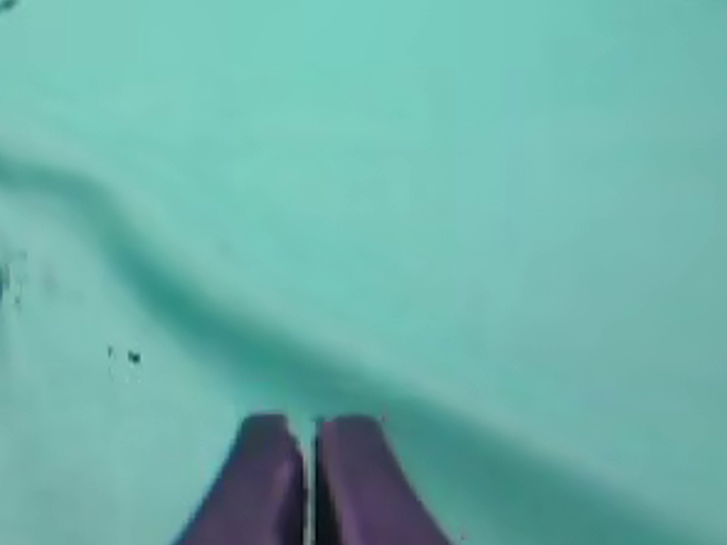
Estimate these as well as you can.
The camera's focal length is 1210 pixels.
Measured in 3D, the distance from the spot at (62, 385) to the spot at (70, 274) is 4.3 centimetres.
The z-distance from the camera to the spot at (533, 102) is 41.0 centimetres.
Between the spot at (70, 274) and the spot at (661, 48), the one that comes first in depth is the spot at (70, 274).
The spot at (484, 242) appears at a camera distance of 35.7 centimetres.
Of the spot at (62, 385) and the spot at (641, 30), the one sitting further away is the spot at (641, 30).
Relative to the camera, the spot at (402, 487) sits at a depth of 10.0 centimetres.
